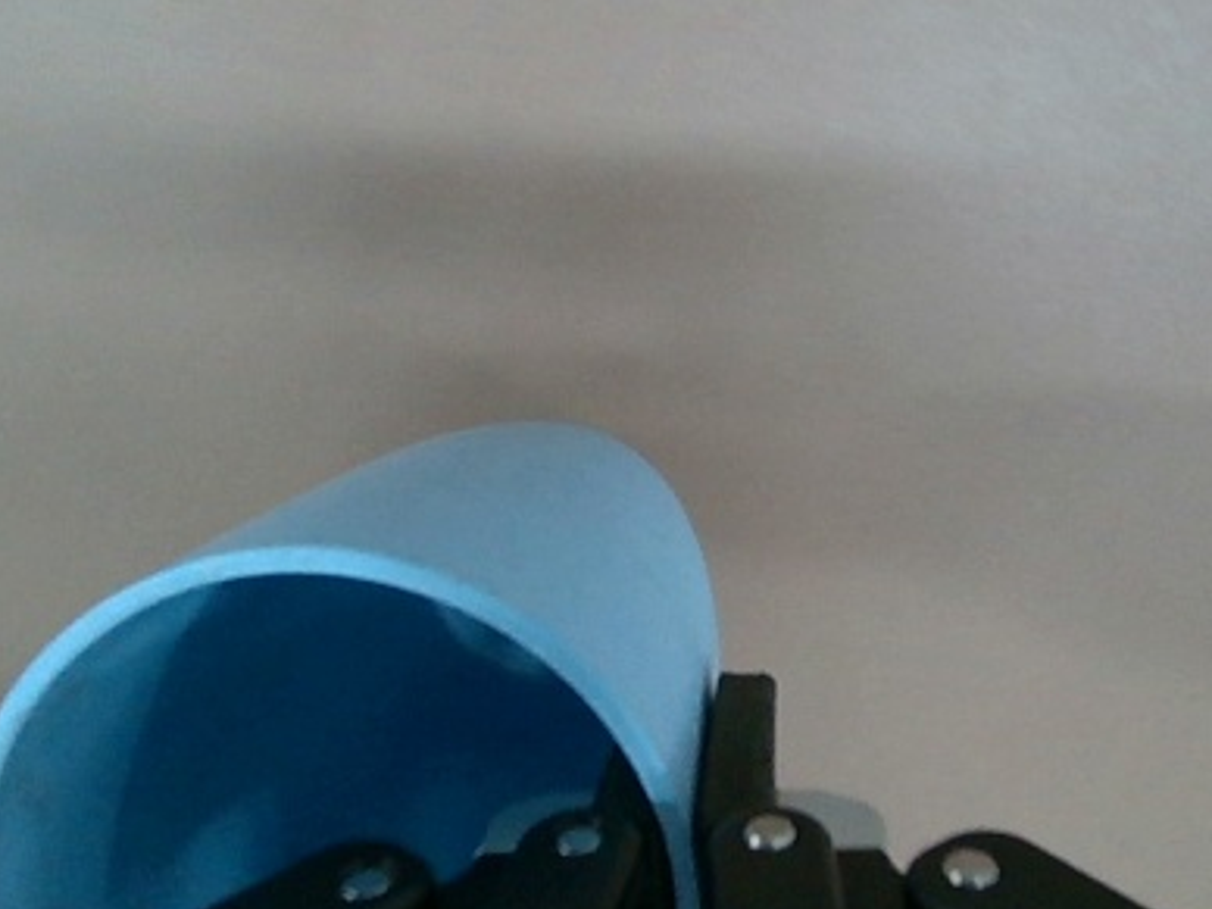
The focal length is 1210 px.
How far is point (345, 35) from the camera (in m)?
0.328
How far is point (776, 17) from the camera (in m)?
0.320
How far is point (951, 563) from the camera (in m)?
0.338
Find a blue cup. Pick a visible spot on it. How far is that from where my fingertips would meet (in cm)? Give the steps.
Where the fingertips would meet: pixel (703, 738), depth ≈ 16.4 cm
Blue cup: pixel (410, 660), depth ≈ 20.7 cm
Ahead = object depth - fingertip depth = 20.7 - 16.4 = 4.3 cm
Right of the fingertips ≈ -5.3 cm
Down from the fingertips ≈ 0.3 cm
Total distance = sqrt(ahead^2 + right^2 + down^2) = sqrt(4.3^2 + (-5.3)^2 + 0.3^2) = 6.8 cm
